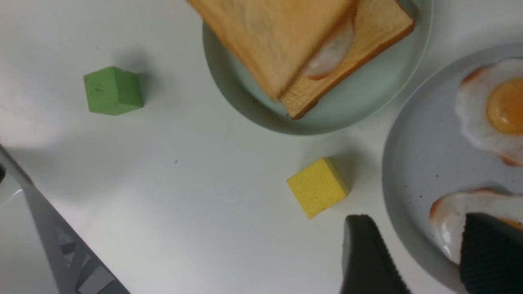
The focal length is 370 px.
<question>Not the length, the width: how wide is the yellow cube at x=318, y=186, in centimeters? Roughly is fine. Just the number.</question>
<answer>4</answer>
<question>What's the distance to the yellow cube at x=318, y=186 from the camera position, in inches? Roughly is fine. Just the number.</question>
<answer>11</answer>
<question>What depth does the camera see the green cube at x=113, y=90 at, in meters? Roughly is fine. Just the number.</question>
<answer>0.34</answer>
